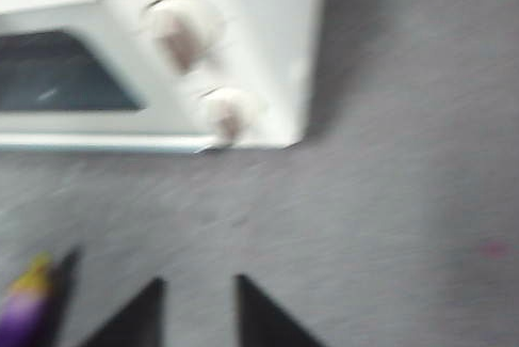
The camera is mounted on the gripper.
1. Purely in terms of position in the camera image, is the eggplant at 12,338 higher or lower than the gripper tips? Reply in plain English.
The eggplant at 12,338 is lower in the camera image.
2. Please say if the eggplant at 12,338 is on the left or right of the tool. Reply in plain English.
Aligning the TCP with the eggplant at 12,338 requires a shift to the left.
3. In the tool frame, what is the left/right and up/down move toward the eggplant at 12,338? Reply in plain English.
The in-plane displacement from the gripper axis to the eggplant at 12,338 amounts to 131 mm to the left and 157 mm down.
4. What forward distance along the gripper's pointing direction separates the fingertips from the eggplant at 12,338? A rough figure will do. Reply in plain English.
Only counting the approach direction, the eggplant at 12,338 is forward of the fingertip plane by 170 mm.
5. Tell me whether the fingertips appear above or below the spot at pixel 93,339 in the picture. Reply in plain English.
The fingertips appear above the spot at pixel 93,339 in the picture.
